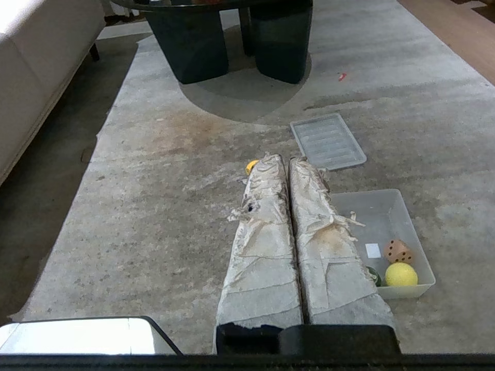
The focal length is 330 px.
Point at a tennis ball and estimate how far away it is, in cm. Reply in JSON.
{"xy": [401, 276], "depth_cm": 70.8}
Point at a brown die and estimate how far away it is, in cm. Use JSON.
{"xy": [398, 253], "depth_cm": 74.7}
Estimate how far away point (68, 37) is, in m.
1.372
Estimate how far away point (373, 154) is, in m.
1.058
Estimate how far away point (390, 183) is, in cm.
96.8
